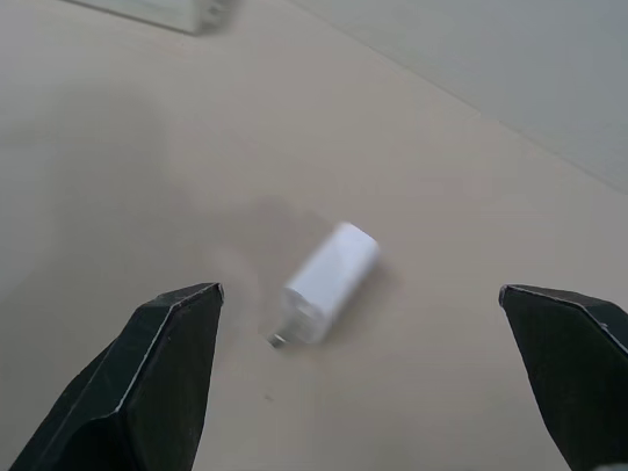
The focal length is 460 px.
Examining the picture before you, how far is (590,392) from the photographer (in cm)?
7.1

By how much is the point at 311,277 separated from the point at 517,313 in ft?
0.416

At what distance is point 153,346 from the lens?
68mm

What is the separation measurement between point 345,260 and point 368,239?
2.0cm

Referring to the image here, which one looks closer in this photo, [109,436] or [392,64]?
[109,436]

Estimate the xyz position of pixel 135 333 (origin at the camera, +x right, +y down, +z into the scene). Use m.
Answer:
(-0.027, 0.015, 0.071)

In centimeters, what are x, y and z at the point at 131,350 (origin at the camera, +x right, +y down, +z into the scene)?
(-2.6, 1.7, 6.7)

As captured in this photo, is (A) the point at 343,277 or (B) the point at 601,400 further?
(A) the point at 343,277

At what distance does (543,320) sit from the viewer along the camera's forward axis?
8.5 centimetres

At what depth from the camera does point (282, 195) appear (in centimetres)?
28.1

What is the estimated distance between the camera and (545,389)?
8.5cm

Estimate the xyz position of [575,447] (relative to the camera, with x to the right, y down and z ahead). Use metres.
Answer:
(0.044, 0.035, 0.075)

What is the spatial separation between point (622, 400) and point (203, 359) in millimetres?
71

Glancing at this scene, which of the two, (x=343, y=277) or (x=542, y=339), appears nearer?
(x=542, y=339)

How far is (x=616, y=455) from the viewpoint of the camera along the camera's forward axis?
66mm

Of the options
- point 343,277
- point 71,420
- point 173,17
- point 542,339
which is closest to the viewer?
point 71,420

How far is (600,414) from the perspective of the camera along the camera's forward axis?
69mm

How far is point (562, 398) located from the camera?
7.9cm

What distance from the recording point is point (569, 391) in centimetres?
7.7

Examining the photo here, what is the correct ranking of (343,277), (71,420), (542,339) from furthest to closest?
(343,277) > (542,339) > (71,420)

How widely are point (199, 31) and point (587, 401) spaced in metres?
0.352
